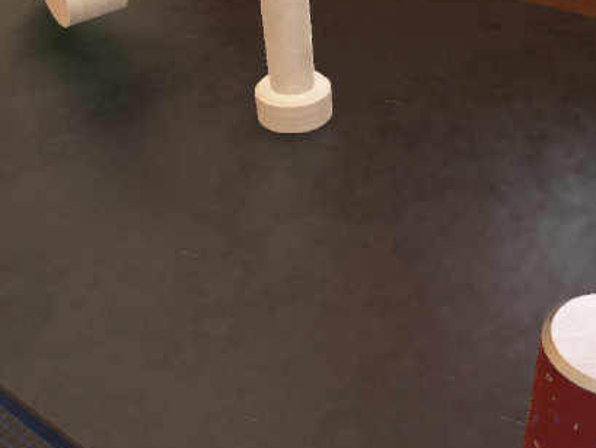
Operator: What's the range from the camera to the point at 209,191? A rough figure will do. Reply in plain English.
Robot: It's roughly 69 centimetres from the lens.
Operator: Taking 30 centimetres as the threshold, is the point at 494,89 beyond it from the camera?
Robot: Yes.
Operator: The point at 144,158 is it farther from camera than the point at 440,250?
Robot: Yes.
Operator: Is the point at 112,383 less than 100 centimetres out from the lens?
Robot: Yes.
Operator: Find the distance between the point at 144,158 and the point at 112,383. A rough figure will do. Reply in plain English.
Robot: Roughly 27 centimetres.
Operator: Depth of the point at 526,228 from the viewer? A rough figure will do. Reply in plain English.
Robot: Roughly 61 centimetres from the viewpoint.
Operator: what is distance of the point at 564,270 to the camera
A rough figure will do. Reply in plain English.
Robot: Depth: 57 centimetres.
Operator: Find the distance between the point at 494,89 and the point at 526,228. A rough figure will do. Reply in plain English.
Robot: About 22 centimetres.
